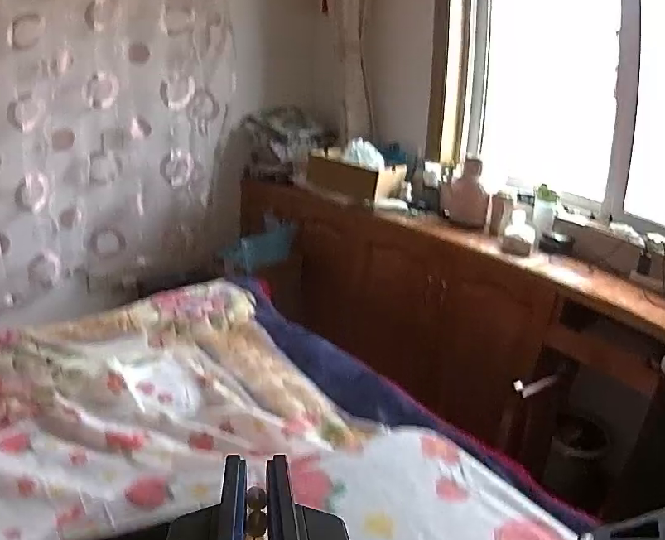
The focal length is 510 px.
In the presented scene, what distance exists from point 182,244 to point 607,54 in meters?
1.91

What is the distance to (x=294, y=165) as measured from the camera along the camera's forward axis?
84.47 inches

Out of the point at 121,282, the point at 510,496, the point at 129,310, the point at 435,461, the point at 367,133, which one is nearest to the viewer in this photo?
the point at 510,496

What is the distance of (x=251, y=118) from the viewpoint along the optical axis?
2252 mm

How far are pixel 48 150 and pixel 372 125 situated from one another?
136.4cm

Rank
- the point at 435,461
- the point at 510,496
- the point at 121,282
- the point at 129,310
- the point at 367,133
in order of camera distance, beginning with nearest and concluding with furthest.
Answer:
the point at 510,496 < the point at 435,461 < the point at 129,310 < the point at 121,282 < the point at 367,133

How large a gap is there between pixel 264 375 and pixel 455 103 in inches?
57.20

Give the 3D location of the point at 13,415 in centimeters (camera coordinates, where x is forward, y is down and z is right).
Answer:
(84.6, 27.9, -63.6)

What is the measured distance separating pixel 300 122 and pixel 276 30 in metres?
0.46

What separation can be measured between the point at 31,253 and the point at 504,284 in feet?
5.61

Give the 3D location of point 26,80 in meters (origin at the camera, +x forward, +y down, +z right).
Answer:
(1.552, -0.750, -1.085)

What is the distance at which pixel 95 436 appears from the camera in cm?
81.8

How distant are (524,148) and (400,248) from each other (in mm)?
701

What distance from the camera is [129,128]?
188.0cm

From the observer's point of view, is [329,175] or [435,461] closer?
[435,461]

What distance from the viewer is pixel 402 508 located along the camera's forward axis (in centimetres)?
42.8

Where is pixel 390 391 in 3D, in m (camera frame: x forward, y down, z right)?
(1.112, 0.267, 0.133)

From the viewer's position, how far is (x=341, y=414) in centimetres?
103.4

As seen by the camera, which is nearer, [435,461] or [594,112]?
[435,461]

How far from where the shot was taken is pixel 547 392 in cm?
113.8

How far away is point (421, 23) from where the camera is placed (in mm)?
1949

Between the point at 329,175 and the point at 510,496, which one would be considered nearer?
the point at 510,496

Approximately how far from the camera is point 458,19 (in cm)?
188.0
